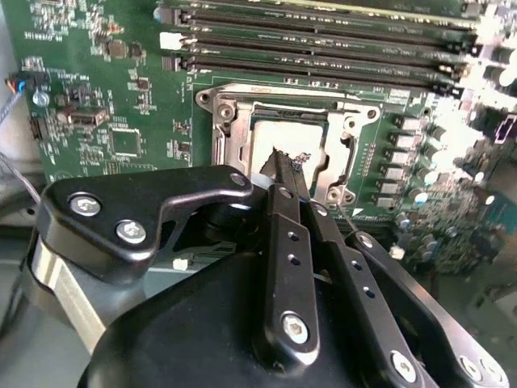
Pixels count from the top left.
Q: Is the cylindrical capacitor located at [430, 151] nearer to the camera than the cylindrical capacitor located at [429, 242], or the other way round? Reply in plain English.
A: The cylindrical capacitor located at [430, 151] sits closer.
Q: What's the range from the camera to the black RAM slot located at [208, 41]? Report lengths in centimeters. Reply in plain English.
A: Depth: 15.7 cm.
